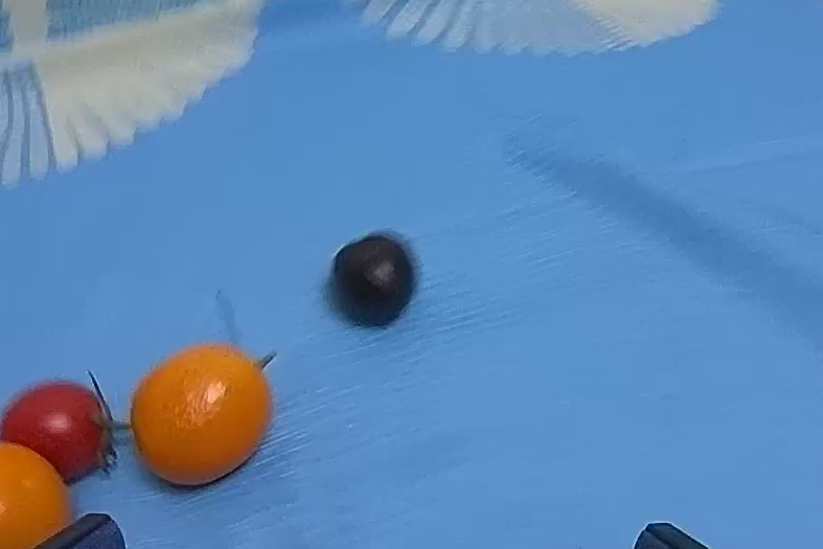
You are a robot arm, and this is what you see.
Please check if the round orange fruit at <204, 403>'s width goes beyond 10 cm.
Answer:
No
Please estimate how far the red tomato at <64, 422> lies from the round orange fruit at <204, 403>. Report lengths in cm. Digits only.
Answer:
4.3
